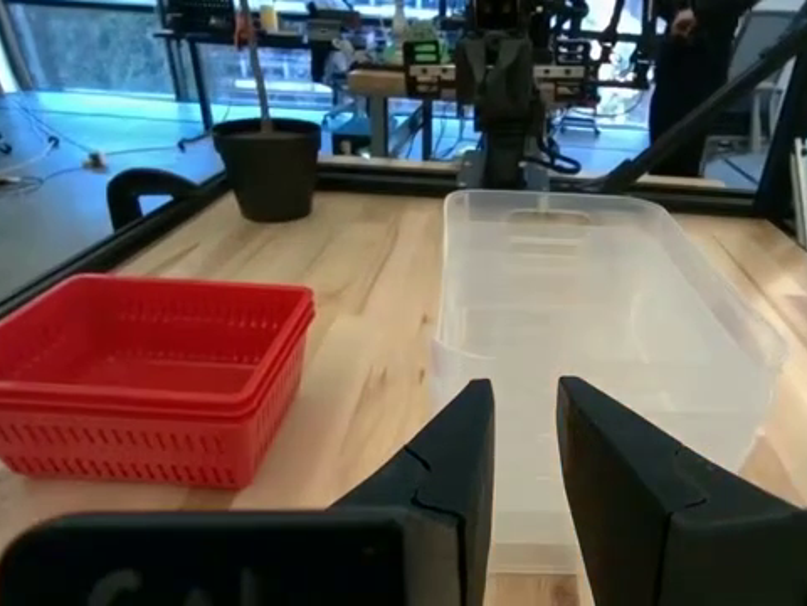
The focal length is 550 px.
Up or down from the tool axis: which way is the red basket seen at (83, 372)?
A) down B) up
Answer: A
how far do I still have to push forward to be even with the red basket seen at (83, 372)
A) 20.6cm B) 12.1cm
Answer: A
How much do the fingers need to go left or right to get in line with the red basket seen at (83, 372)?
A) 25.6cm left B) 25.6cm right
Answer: A
